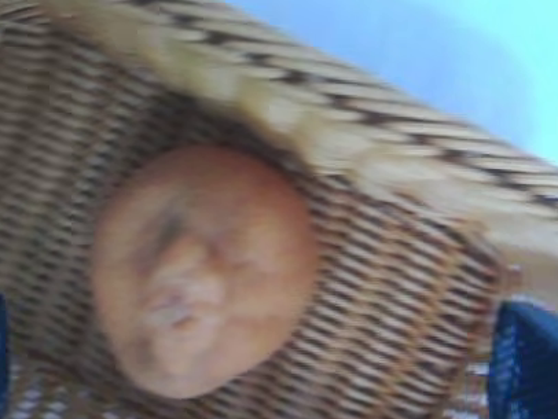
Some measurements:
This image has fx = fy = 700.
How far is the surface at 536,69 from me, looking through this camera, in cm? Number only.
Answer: 25.8
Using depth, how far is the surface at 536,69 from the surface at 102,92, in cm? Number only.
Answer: 16.2
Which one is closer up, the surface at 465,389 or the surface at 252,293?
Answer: surface at 252,293
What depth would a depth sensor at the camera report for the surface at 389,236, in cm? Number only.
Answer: 27.1
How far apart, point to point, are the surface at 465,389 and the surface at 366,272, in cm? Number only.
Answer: 5.8
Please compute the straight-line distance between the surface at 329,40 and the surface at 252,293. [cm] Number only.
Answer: 9.6
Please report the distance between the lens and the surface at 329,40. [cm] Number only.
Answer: 25.7
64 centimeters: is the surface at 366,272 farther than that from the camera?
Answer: Nope
